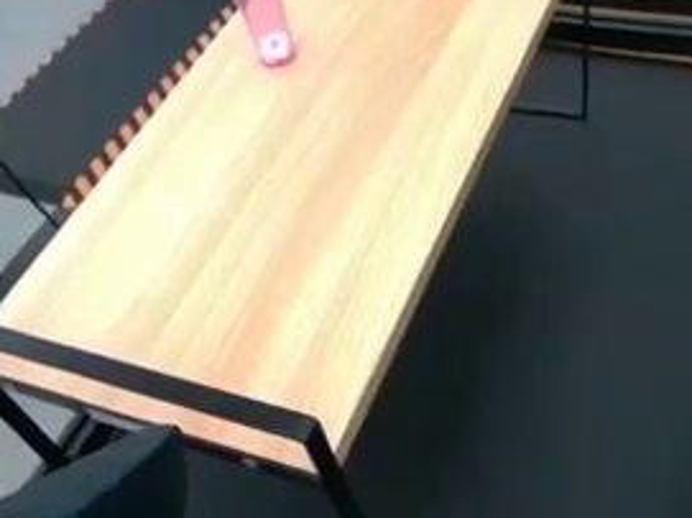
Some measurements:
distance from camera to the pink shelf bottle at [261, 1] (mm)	471
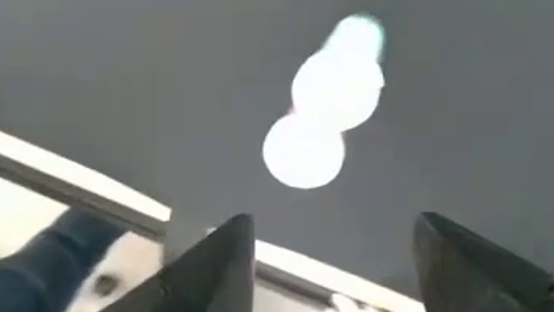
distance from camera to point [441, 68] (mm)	214
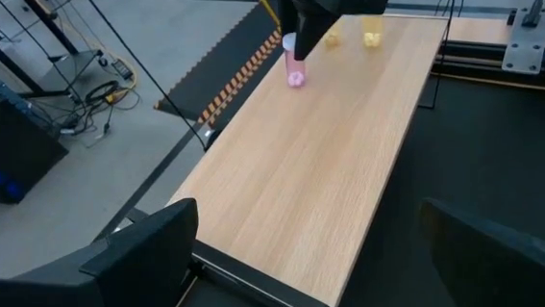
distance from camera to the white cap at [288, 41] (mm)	349
